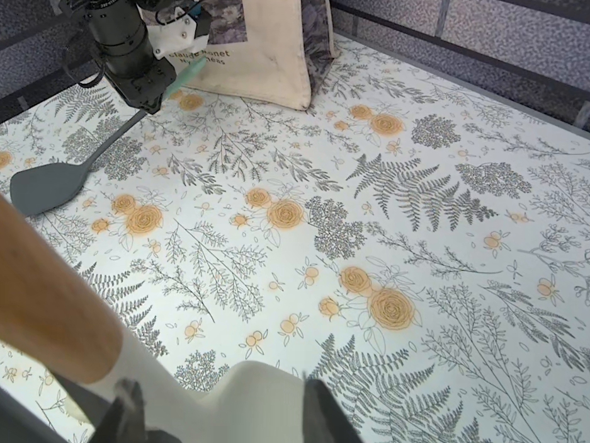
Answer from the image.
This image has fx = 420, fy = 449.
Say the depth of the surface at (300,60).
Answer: 57.5cm
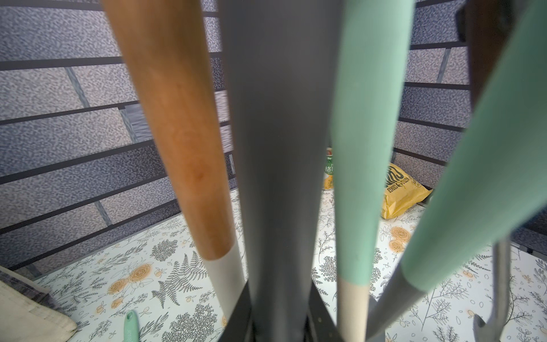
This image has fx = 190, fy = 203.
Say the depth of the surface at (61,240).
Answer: 44.9cm
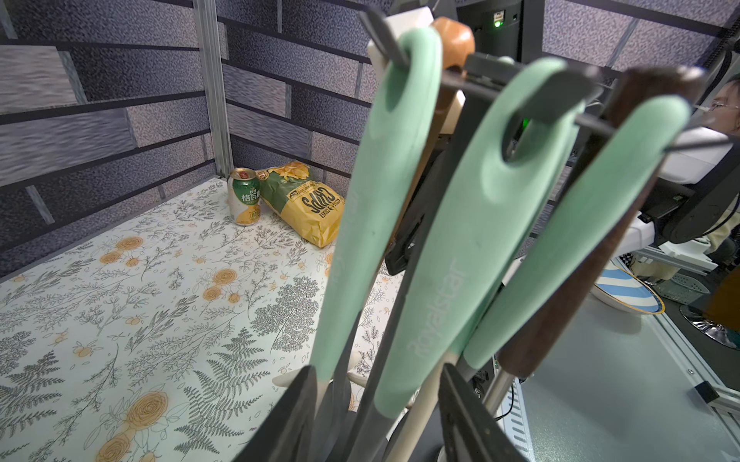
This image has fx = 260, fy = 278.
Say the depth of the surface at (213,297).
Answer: 45.7cm
